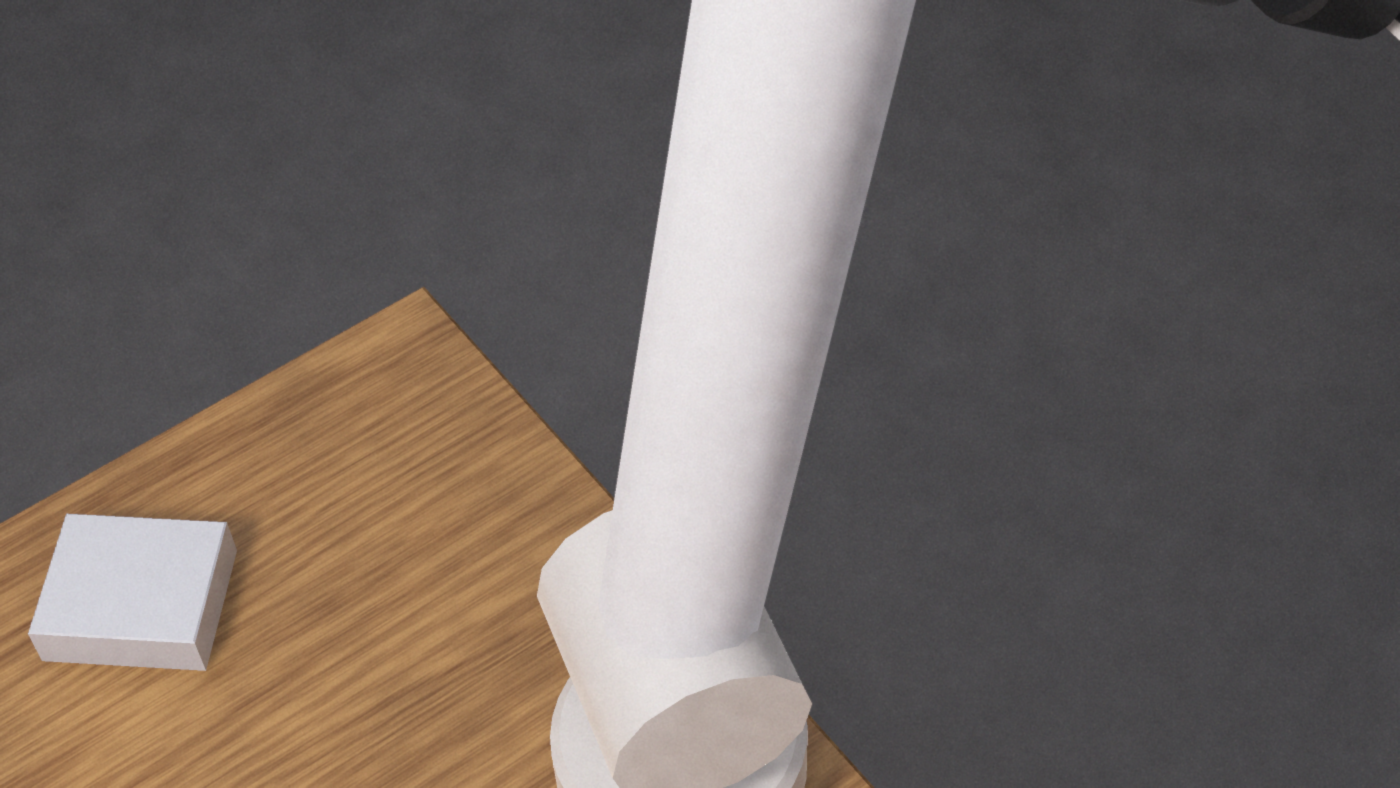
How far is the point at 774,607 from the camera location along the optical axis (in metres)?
1.759

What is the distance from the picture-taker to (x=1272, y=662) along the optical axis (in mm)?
1713

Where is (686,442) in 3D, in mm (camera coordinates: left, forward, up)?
(4, 696, -15)

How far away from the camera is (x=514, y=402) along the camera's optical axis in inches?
40.11

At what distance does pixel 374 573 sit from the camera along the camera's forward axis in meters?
0.963

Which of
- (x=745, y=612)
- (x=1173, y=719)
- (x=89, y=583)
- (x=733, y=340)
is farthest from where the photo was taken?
(x=1173, y=719)

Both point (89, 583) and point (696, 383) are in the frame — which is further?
point (89, 583)

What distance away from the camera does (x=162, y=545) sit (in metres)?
0.948

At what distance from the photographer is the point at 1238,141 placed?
2056mm

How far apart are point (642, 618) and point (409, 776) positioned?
0.183m

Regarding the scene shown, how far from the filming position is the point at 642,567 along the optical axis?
75.1 cm

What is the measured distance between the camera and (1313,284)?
1.946 m

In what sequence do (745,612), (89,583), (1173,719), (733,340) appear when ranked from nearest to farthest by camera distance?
1. (733,340)
2. (745,612)
3. (89,583)
4. (1173,719)

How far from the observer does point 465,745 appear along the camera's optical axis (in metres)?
0.910

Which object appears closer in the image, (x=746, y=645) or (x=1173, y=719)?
(x=746, y=645)

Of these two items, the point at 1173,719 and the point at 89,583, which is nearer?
the point at 89,583

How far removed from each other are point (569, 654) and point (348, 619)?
0.551 feet

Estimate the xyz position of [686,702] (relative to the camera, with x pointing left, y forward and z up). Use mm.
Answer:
(5, 773, -108)

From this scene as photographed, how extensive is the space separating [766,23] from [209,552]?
467 millimetres

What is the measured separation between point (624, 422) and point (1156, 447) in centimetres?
44.7

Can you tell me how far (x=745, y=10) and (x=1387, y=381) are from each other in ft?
4.689

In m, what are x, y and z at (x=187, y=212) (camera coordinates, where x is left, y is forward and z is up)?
(0.475, 2.046, 0.168)

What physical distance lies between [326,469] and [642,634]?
0.273m
